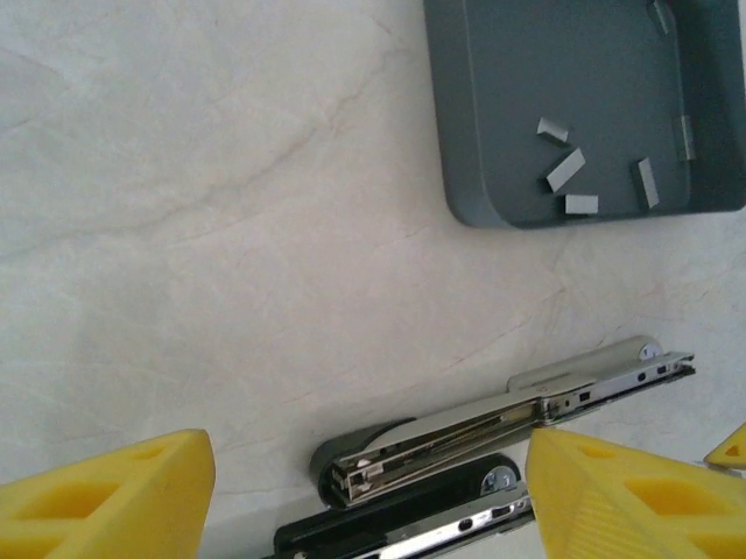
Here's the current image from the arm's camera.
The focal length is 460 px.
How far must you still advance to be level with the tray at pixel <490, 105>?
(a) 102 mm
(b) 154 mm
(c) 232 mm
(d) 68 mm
c
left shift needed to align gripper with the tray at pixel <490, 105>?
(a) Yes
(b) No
b
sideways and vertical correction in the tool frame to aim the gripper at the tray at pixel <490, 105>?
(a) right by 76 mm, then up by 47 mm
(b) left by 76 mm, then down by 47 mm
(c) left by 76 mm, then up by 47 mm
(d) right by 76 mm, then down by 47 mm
a
